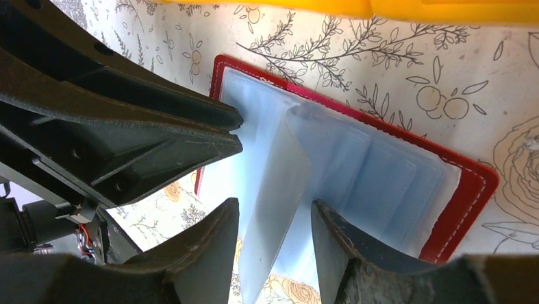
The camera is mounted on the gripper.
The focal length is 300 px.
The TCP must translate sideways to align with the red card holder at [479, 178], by 7.7 cm to the right.
